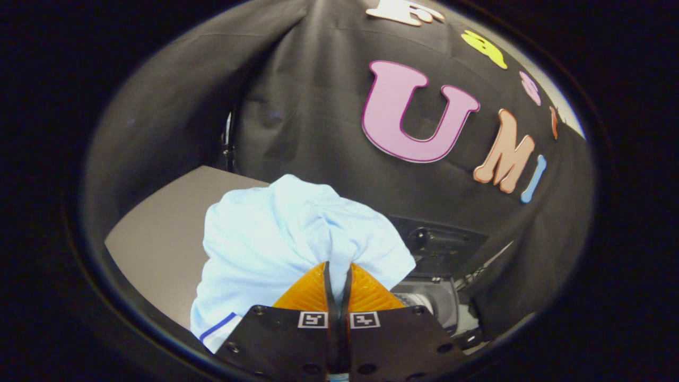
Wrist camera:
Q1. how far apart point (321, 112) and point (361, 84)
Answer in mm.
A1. 139 millimeters

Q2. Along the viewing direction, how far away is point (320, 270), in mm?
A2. 122 millimeters

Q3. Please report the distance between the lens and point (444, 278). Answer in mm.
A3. 463 millimeters

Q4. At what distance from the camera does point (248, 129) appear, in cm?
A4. 42.0 centimeters

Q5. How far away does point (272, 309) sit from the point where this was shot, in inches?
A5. 2.6 inches

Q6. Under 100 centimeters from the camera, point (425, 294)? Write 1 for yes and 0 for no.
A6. 1

